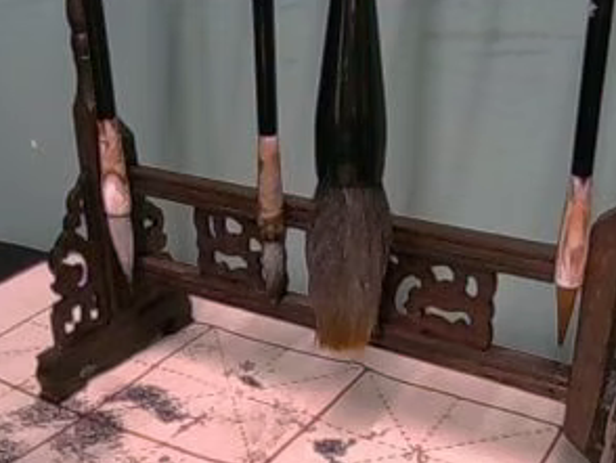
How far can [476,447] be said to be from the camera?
13.90 inches

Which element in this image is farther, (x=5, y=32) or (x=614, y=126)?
(x=5, y=32)

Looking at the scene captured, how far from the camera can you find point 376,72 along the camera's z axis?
288mm

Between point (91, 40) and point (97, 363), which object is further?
point (97, 363)

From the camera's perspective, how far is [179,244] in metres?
0.473

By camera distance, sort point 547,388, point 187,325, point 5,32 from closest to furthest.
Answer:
point 547,388 → point 187,325 → point 5,32

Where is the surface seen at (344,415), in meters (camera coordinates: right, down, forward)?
(0.017, 0.085, 0.377)

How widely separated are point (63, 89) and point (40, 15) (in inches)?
1.82

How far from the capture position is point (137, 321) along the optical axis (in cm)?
43.1

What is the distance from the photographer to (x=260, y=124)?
0.321 meters

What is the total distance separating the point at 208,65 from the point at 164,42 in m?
0.032

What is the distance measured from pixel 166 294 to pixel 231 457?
0.404 ft

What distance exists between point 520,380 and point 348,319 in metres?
0.068

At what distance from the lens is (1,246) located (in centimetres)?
57.9

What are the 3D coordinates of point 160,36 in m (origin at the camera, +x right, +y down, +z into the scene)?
(-0.085, -0.111, 0.481)

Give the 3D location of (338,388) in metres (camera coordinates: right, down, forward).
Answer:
(0.015, 0.077, 0.401)

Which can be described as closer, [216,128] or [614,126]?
[614,126]

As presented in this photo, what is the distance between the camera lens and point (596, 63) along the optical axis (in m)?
0.248

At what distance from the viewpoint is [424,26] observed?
40.2cm

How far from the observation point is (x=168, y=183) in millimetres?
373

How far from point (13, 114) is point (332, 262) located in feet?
1.128

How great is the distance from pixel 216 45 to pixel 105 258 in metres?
0.139

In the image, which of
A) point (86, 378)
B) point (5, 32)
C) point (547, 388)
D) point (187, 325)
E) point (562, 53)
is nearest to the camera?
point (547, 388)
